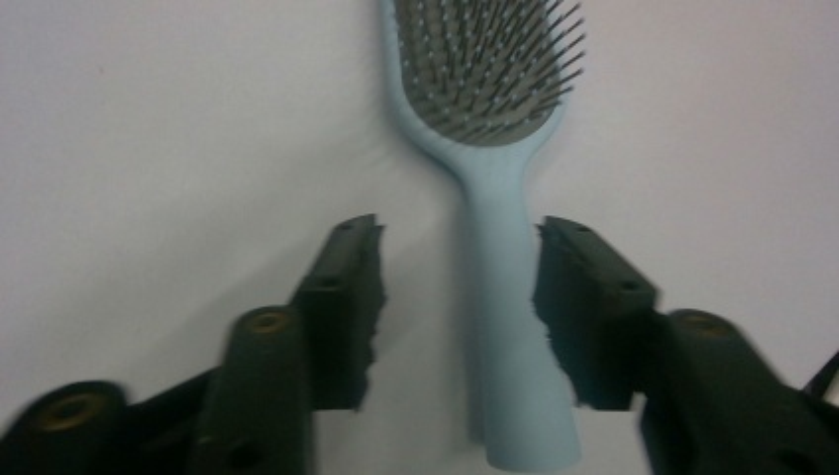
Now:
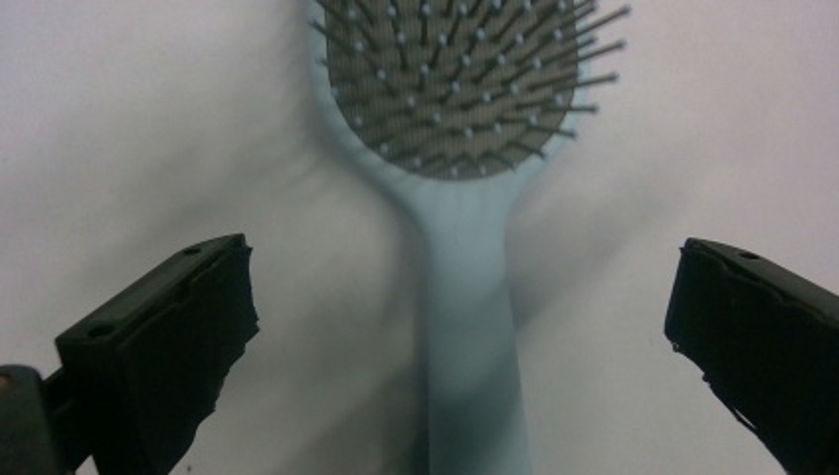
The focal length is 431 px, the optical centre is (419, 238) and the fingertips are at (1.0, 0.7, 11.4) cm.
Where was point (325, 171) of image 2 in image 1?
[395, 155]
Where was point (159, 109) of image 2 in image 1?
[280, 111]
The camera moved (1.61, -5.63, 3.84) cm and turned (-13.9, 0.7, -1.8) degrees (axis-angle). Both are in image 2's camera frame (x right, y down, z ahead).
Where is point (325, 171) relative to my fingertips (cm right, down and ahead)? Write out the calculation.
Same point in image 1: (395, 155)
Lens distortion: small
With the camera's turn undone = (395, 155) rotated by (13.9, -0.7, 1.8) degrees = (392, 38)
Disparity in y = 38 − 171 = -133 px
Pixels from centre = 38 − 238 = -200 px
Depth = (focal length × move down − pixels from centre × move ahead) / disparity = (431 × (-5.63) − (-200) × 3.84) / (-133) = (-2426.53 − (-768)) / (-133) = -1658.53 / (-133) = 12.5 cm
Right of the camera = (x − centre x) × depth / focal length = (325 − 419) × 12.5 / 431 = -2.7 cm
Down from the camera = (y − centre y) × depth / focal length = (171 − 238) × 12.5 / 431 = -1.9 cm
Offset = (right, down, depth) − fingertips = (-2.7, -1.9, 12.5) − (1.0, 0.7, 11.4) = (-3.7, -2.6, 1.1) cm
Would closing now pinch that exact spot? no
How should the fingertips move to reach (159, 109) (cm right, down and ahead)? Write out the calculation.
Same point in image 1: (280, 111)
Lens distortion: small
With the camera's turn undone = (280, 111) rotated by (13.9, -0.7, 1.8) degrees = (264, -20)
Disparity in y = -20 − 109 = -129 px
Pixels from centre = -20 − 238 = -258 px
Depth = (focal length × move down − pixels from centre × move ahead) / disparity = (431 × (-5.63) − (-258) × 3.84) / (-129) = (-2426.53 − (-990.72)) / (-129) = -1435.81 / (-129) = 11.1 cm
Right of the camera = (x − centre x) × depth / focal length = (159 − 419) × 11.1 / 431 = -6.7 cm
Down from the camera = (y − centre y) × depth / focal length = (109 − 238) × 11.1 / 431 = -3.3 cm
Offset = (right, down, depth) − fingertips = (-6.7, -3.3, 11.1) − (1.0, 0.7, 11.4) = (-7.7, -4.0, -0.3) cm
Would closing now pinch that exact spot? no
